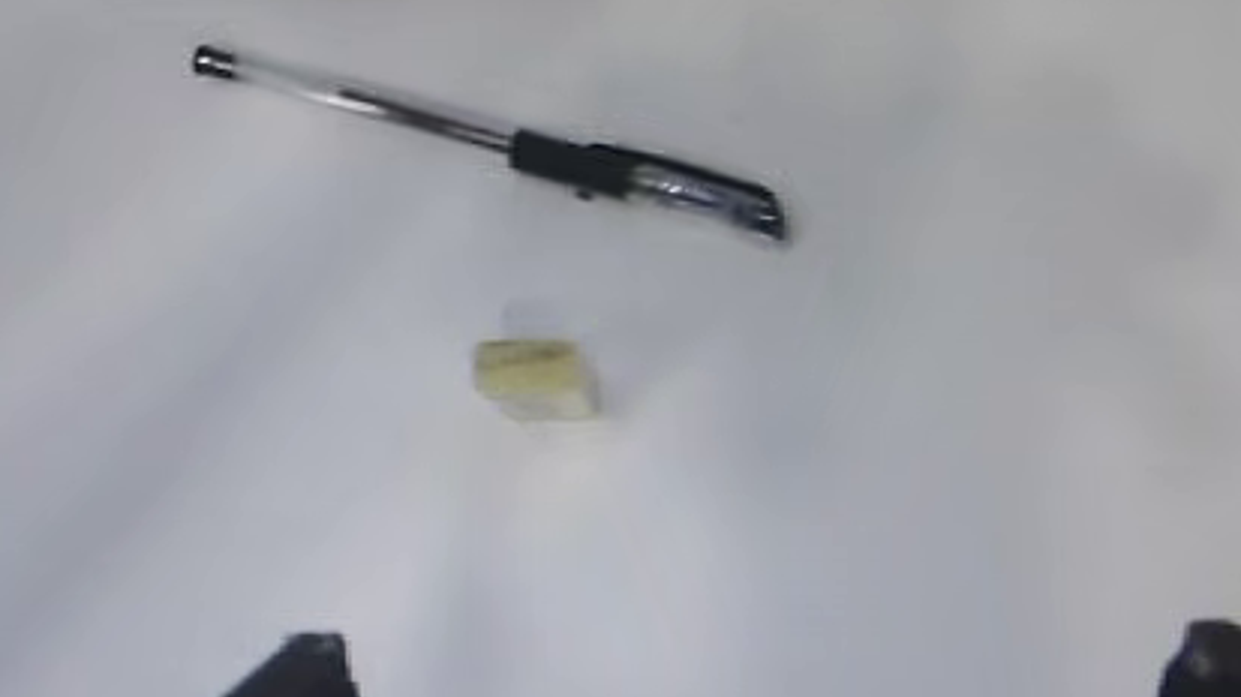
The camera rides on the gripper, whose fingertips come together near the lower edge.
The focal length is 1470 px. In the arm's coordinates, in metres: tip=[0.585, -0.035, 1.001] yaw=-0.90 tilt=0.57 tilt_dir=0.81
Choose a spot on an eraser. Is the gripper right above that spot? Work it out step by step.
Eraser: pixel (536, 377)
Going straight down, the gripper lands at: (815, 598)
Error right in the image ~ -0.059 m
Error up in the image ~ 0.048 m
Image right, in the arm's axes = (cos(yaw), sin(yaw)) = (cos(-0.90), sin(-0.90)) = (0.622, -0.783)
Image up, in the arm's axes = (-sin(yaw), cos(yaw)) = (0.783, 0.622)
Move = error right * image right + error up * image up = -0.059 * (0.622, -0.783) + 0.048 * (0.783, 0.622) = (0.001, 0.076) m
Goal = tip + move = (0.585, -0.035) + (0.001, 0.076) = (0.586, 0.041) m
Distance to move = sqrt(0.001**2 + 0.076**2) = 0.076 m
Lined up (within 0.02 m)? 0.076 >= 0.02, so no
